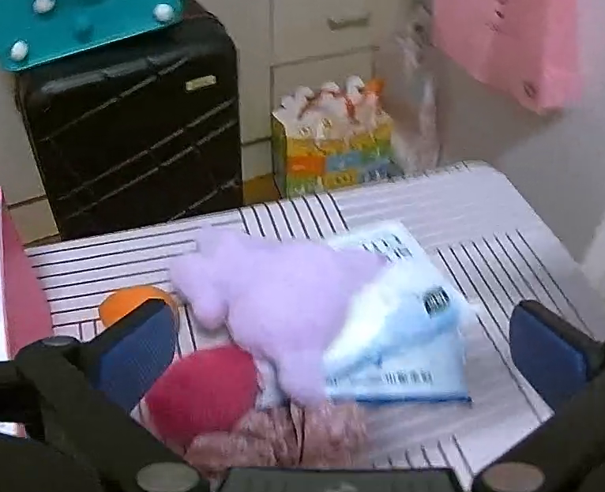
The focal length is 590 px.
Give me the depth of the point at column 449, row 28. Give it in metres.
1.006 metres
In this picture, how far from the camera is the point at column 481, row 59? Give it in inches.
37.7 inches
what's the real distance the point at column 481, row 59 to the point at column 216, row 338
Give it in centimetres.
79.0 centimetres
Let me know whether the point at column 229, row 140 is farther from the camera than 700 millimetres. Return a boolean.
true
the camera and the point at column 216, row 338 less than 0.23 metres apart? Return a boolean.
false
